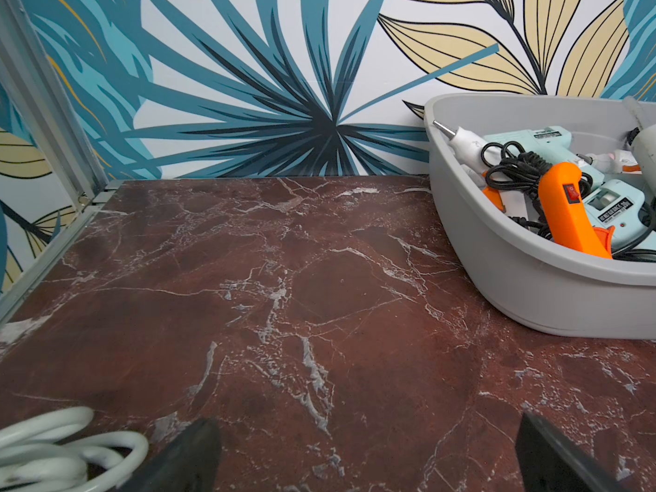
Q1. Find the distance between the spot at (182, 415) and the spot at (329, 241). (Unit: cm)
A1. Approx. 18 cm.

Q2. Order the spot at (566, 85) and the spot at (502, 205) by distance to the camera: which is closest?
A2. The spot at (502, 205).

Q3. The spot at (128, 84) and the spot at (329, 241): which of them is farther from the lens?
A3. The spot at (128, 84).

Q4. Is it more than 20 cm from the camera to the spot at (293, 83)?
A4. Yes.

